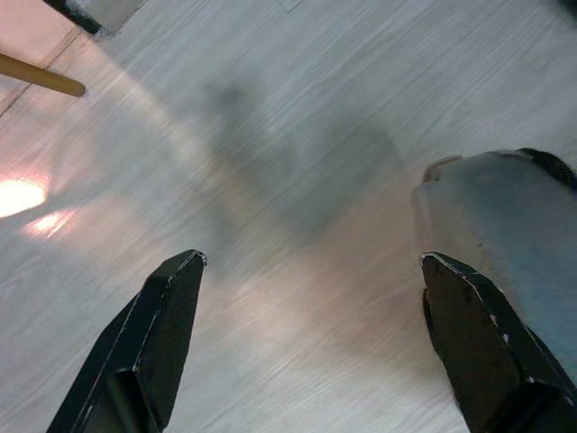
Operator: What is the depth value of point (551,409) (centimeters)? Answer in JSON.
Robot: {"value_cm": 6.4}
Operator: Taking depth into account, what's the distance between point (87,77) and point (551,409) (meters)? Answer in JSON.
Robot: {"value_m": 0.602}
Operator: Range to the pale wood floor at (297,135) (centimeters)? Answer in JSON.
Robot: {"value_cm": 49.7}
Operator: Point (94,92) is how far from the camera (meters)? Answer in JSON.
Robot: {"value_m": 0.513}
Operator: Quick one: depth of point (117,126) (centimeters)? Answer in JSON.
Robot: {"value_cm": 51.0}
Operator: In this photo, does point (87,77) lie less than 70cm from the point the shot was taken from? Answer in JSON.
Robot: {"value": true}
